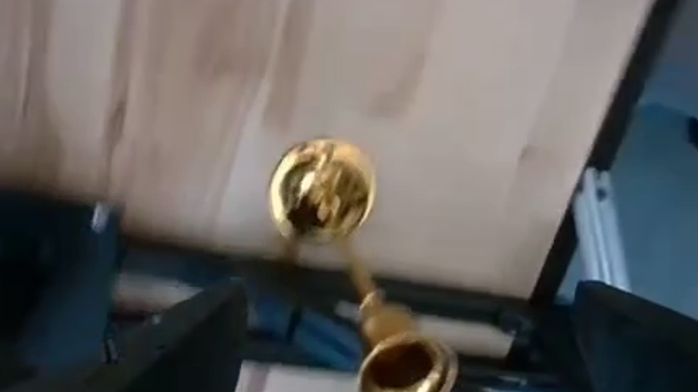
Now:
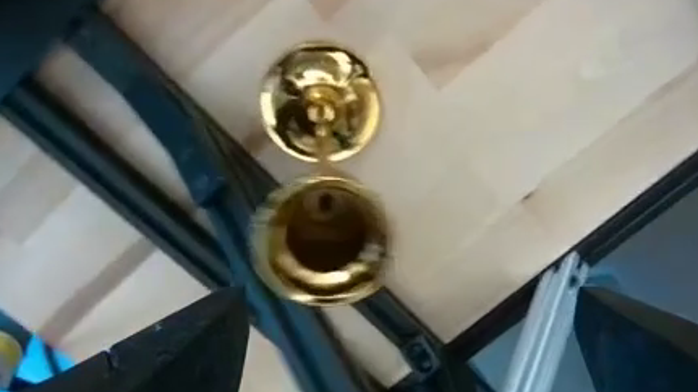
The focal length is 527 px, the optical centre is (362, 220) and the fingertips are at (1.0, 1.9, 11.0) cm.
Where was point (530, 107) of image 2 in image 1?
[482, 86]
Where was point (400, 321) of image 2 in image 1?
[484, 307]
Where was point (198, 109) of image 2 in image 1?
[238, 261]
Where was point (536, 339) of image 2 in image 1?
[596, 249]
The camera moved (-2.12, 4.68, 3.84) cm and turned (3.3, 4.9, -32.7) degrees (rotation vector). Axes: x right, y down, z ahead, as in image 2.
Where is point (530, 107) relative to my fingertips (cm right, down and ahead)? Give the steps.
In image 1: (482, 86)
Lens distortion: small
Corrected for the turn = (482, 86) rotated by (-3.3, -4.9, 32.7) degrees = (480, 190)
Disparity in y = 190 - 107 = 83 px
Pixels from centre = 190 - 220 = -30 px
Depth = (focal length * move down - pixels from centre * move ahead) / disparity = (527 * 4.68 - (-30) * 3.84) / 83 = (2466.36 - (-115.2)) / 83 = 2581.56 / 83 = 31.1 cm
Right of the camera = (x - centre x) * depth / focal length = (530 - 362) * 31.1 / 527 = 9.9 cm
Down from the camera = (y - centre y) * depth / focal length = (107 - 220) * 31.1 / 527 = -6.7 cm
Offset = (right, down, depth) - fingertips = (9.9, -6.7, 31.1) - (1.0, 1.9, 11.0) = (8.9, -8.6, 20.1) cm
If I closed now, would that point be between the fingertips? no
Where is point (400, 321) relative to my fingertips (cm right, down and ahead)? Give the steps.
In image 1: (484, 307)
Lens distortion: small
Corrected for the turn = (484, 307) rotated by (-3.3, -4.9, 32.7) degrees = (367, 376)
Disparity in y = 376 - 321 = 55 px
Pixels from centre = 376 - 220 = 156 px
Depth = (focal length * move down - pixels from centre * move ahead) / disparity = (527 * 4.68 - 156 * 3.84) / 55 = (2466.36 - 599.04) / 55 = 1867.32 / 55 = 34.0 cm
Right of the camera = (x - centre x) * depth / focal length = (400 - 362) * 34.0 / 527 = 2.5 cm
Down from the camera = (y - centre y) * depth / focal length = (321 - 220) * 34.0 / 527 = 6.5 cm
Offset = (right, down, depth) - fingertips = (2.5, 6.5, 34.0) - (1.0, 1.9, 11.0) = (1.5, 4.6, 23.0) cm
If I closed now, would that point be between the fingertips? no
